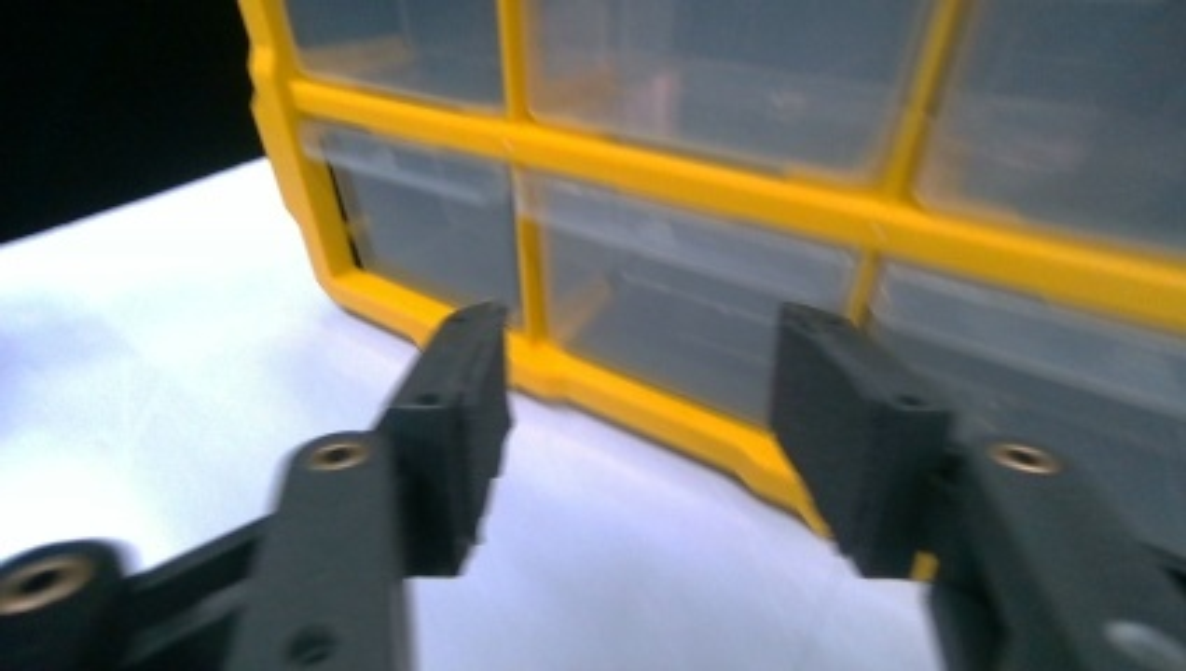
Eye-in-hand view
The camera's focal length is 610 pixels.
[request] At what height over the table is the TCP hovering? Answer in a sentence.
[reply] I'd estimate 11.8 centimetres.
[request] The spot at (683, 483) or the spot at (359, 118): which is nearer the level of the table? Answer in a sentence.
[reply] The spot at (683, 483) is lower.
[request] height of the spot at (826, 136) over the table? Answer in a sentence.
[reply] Its height is 13.6 centimetres.
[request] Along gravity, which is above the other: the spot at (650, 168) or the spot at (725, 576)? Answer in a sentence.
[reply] The spot at (650, 168) is higher.
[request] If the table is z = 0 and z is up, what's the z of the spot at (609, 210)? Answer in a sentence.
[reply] Its height is 10.4 centimetres.
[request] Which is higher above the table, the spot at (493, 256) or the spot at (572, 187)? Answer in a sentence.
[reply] It's the spot at (572, 187).
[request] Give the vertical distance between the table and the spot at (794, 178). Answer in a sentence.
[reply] Its height is 12.4 centimetres.
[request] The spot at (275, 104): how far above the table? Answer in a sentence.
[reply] It's 11.3 centimetres up.
